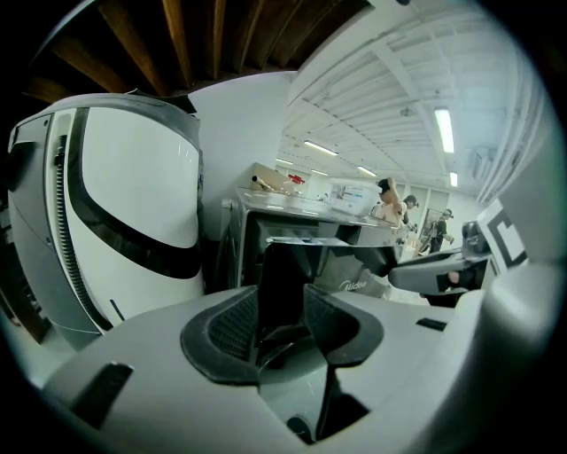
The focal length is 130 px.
Quick one: depth of pixel [344, 114]?
Answer: 210 centimeters
In this picture, how far from the camera is pixel [331, 138]?
Answer: 332 centimeters
closest to cam between pixel [189, 151] and pixel [368, 230]?
Answer: Pixel [368, 230]
